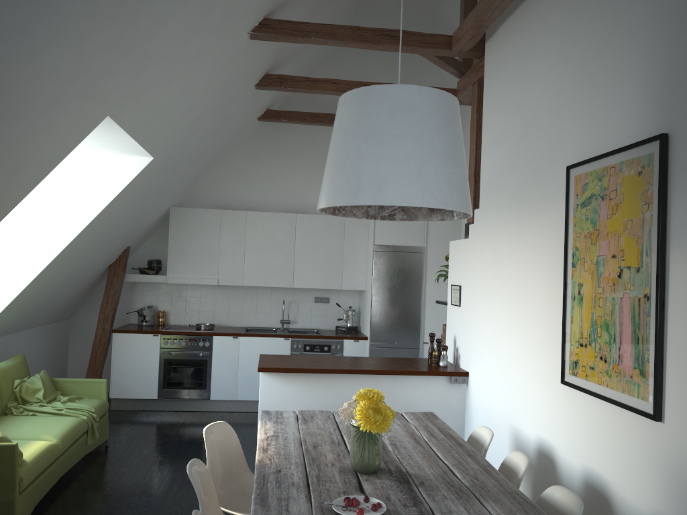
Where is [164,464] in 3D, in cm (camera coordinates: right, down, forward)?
(-151, 174, 500)

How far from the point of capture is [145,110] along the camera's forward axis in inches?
163

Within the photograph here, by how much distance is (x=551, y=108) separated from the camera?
3529 millimetres

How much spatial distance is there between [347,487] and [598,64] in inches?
94.4

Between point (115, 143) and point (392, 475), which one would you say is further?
point (115, 143)

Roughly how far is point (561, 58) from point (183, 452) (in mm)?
4379

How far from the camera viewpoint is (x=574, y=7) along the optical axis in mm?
3306

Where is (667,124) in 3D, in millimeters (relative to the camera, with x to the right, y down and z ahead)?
(1345, -553, 2473)

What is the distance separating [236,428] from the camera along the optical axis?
20.4 ft

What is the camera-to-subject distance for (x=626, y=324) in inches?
104

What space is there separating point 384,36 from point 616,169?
100 inches

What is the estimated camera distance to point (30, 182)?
352 cm

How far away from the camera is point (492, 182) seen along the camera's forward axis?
14.6 ft

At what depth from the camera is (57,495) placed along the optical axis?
13.9 feet

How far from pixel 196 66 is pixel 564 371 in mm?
3181

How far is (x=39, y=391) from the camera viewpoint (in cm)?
497

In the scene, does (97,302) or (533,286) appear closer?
(533,286)

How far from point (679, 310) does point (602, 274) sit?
53 cm

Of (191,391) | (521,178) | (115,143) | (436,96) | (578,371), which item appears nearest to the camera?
(436,96)

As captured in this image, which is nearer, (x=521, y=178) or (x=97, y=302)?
(x=521, y=178)

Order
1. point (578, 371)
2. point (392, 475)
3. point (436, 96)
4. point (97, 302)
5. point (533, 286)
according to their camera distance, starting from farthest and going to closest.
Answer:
point (97, 302) > point (533, 286) > point (578, 371) > point (392, 475) > point (436, 96)

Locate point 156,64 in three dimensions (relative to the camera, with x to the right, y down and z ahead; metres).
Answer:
(-1.16, -1.20, 3.68)

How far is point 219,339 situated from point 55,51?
4.54m
